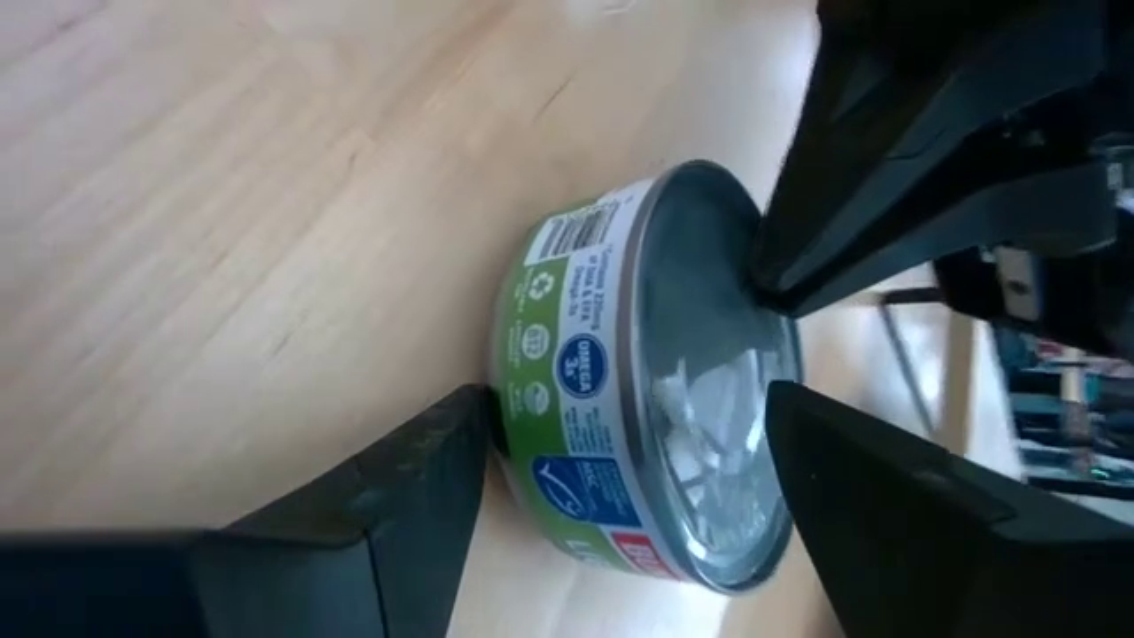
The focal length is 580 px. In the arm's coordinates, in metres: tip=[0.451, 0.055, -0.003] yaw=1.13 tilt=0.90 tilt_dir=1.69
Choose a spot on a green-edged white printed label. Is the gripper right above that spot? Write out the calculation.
Green-edged white printed label: pixel (573, 472)
Spot straight below the gripper: (620, 418)
Gap right in the picture: about -0.013 m
Gap up in the picture: about -0.008 m
Picture right, in the arm's axes = (cos(yaw), sin(yaw)) = (cos(1.13), sin(1.13)) = (0.427, 0.904)
Picture up, in the arm's axes = (-sin(yaw), cos(yaw)) = (-0.904, 0.427)
Move = gap right * picture right + gap up * picture up = -0.013 * (0.427, 0.904) + (-0.008) * (-0.904, 0.427) = (0.002, -0.015) m
Target = tip + move = (0.451, 0.055) + (0.002, -0.015) = (0.453, 0.040) m
Distance to move = sqrt(0.002^2 + (-0.015)^2) = 0.015 m
Lined up (within 0.02 m)? 0.015 < 0.02, so yes
